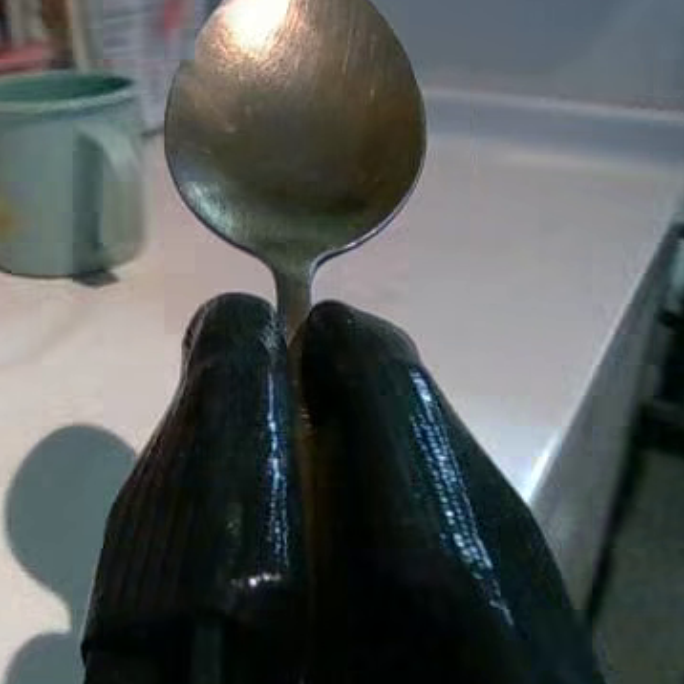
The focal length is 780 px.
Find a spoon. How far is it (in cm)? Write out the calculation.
Position in the image: (293, 123)
Edges: (207, 224), (385, 19)
Size in pixels = √((385 - 207)² + (224 - 19)²) = 271 px
True size ≈ 4.5 cm
Distance from the camera = focal length × true size / size in pixels = 780 × 4.5 / 271 = 13.0 cm
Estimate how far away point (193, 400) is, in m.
0.075
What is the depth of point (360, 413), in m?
0.072
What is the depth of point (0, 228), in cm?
36.5
